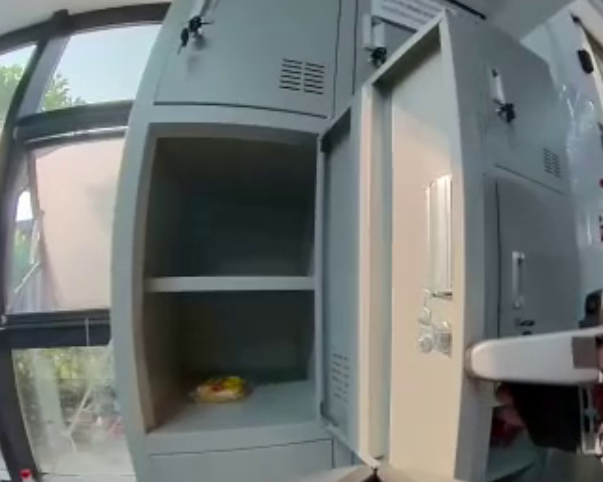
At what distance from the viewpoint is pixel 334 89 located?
463 mm

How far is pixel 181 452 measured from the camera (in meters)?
0.308

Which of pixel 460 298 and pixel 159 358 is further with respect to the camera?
pixel 159 358

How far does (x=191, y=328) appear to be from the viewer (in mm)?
636

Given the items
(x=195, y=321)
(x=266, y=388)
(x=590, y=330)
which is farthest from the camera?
(x=195, y=321)

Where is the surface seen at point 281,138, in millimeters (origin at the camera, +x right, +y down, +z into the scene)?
(-31, -153, 445)

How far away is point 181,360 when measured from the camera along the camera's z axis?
0.595 m

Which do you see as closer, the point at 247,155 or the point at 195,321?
the point at 247,155

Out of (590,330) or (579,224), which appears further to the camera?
(579,224)

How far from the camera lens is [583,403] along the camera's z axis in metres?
0.116

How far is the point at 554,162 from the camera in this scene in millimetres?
543

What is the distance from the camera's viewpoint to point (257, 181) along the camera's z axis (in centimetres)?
59.7

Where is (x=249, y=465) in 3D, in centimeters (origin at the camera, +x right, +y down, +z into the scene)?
(-8.7, 29.6, 31.2)

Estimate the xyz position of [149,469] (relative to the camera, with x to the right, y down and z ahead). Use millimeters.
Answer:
(-227, 286, 296)

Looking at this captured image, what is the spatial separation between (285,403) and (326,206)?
0.319 meters

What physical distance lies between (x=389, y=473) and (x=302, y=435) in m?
0.320

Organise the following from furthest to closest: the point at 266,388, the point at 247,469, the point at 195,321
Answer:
the point at 195,321 → the point at 266,388 → the point at 247,469

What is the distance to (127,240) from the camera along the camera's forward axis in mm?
366

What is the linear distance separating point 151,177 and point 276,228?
32.6 cm

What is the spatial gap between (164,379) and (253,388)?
16.6 cm

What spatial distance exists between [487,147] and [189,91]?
1.700 ft

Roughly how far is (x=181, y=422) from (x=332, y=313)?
269mm

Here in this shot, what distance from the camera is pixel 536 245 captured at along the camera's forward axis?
0.473 meters
